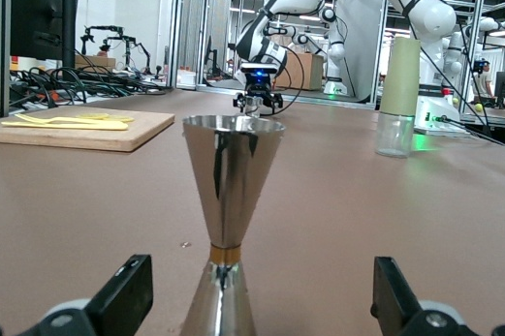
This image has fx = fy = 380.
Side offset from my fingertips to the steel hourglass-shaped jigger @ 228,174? Approximately 1.5 cm left.
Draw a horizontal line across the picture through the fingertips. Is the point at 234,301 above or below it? In the picture, the point at 234,301 is below the fingertips.
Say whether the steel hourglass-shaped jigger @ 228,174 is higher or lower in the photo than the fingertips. The steel hourglass-shaped jigger @ 228,174 is higher in the photo.
